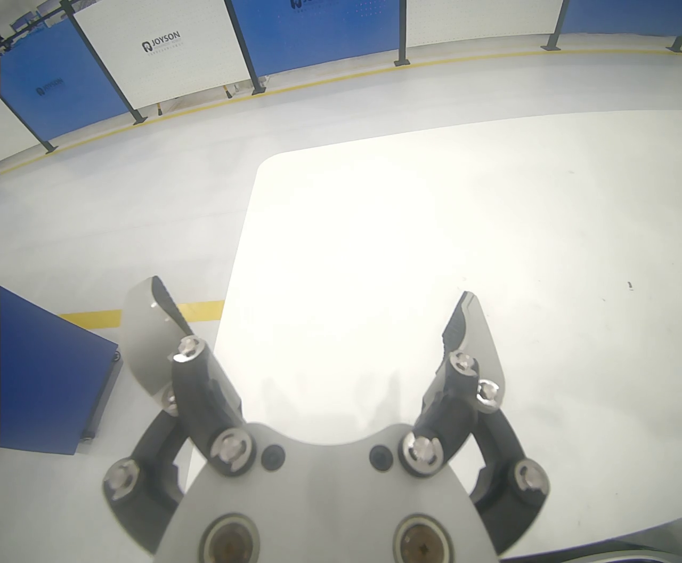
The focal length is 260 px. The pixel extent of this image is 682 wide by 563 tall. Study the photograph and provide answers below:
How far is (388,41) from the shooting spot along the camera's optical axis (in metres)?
2.316

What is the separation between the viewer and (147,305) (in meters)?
0.091

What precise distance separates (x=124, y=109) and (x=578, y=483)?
427.4 centimetres

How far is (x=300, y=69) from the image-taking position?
8.965 ft

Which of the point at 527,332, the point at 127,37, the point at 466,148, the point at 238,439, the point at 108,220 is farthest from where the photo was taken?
the point at 127,37

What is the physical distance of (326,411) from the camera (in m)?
0.246

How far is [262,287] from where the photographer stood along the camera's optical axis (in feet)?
1.128

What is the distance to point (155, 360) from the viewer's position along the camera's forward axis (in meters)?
0.087

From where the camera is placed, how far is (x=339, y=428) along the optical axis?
23.6 cm

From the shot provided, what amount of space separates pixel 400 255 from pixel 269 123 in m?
2.368

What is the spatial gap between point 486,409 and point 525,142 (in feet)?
1.773

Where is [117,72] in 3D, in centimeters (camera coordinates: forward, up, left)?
(238.1, 214.4, 219.7)

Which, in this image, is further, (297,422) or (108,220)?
(108,220)

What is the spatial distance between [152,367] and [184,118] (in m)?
3.486

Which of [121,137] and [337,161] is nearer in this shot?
[337,161]

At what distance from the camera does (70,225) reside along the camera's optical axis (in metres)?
1.865

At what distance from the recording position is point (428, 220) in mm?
363

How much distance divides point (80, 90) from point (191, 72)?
1.305m

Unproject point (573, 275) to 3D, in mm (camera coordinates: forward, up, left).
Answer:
(280, 7, -279)

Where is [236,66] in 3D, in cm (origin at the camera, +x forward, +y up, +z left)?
(250.3, 219.7, 97.6)

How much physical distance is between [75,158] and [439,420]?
416.0 cm

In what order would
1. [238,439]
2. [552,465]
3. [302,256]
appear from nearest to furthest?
1. [238,439]
2. [552,465]
3. [302,256]

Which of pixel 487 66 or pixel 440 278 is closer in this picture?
pixel 440 278
